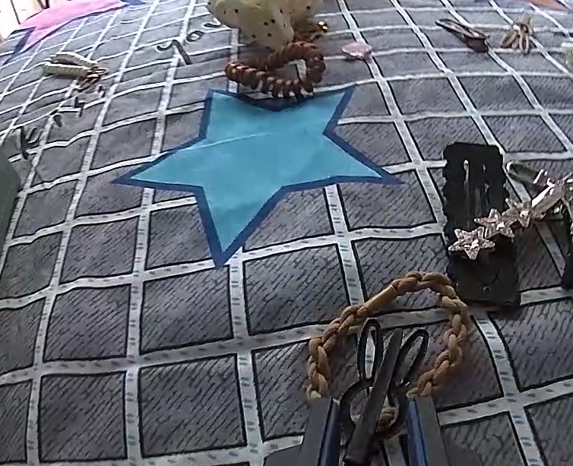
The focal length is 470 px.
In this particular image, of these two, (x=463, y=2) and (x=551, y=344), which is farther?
(x=463, y=2)

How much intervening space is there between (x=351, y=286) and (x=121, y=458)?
0.103 meters

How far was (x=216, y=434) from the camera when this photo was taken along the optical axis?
0.464 ft

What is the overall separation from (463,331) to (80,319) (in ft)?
0.484

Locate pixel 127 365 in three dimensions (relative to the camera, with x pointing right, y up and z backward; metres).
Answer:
(-0.060, -0.046, -0.162)

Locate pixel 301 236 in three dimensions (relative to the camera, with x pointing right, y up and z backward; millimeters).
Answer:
(6, -1, -190)

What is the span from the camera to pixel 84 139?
267 mm

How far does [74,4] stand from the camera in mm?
498

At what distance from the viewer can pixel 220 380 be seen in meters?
0.154

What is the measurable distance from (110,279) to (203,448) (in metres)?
0.086

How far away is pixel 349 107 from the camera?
0.811ft

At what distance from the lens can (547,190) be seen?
17.9cm

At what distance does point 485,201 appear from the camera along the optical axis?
0.181 meters

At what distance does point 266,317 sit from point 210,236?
49mm

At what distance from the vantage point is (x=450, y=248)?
168 mm

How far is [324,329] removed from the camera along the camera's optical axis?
0.526 feet

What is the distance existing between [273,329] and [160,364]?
4.3 centimetres

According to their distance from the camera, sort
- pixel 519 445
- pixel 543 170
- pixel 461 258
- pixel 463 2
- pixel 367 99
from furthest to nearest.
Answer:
pixel 463 2 → pixel 367 99 → pixel 543 170 → pixel 461 258 → pixel 519 445

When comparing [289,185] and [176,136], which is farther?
[176,136]

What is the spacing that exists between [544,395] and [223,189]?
0.160 m

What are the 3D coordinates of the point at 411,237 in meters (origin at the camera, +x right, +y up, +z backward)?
(0.050, -0.001, -0.183)

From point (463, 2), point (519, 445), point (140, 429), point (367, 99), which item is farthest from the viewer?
point (463, 2)

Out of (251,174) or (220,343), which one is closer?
(220,343)
